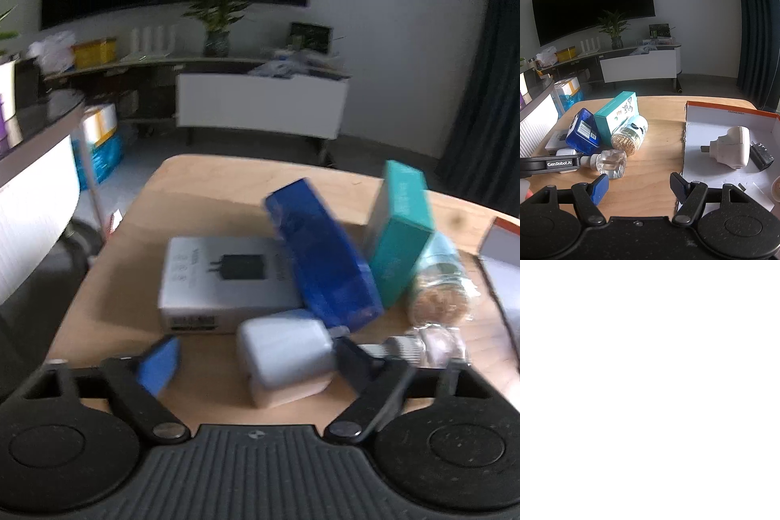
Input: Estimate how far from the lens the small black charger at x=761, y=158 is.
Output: 0.187 m
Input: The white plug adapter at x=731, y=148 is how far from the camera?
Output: 0.185 m
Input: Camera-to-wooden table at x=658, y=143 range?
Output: 0.264 m
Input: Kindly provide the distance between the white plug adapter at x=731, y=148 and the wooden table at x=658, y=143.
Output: 0.127 m
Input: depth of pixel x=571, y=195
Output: 0.076 m
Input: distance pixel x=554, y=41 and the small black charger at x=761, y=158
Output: 1.946 m
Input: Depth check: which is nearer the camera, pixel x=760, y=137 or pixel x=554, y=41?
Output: pixel x=760, y=137
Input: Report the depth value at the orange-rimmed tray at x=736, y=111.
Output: 0.263 m
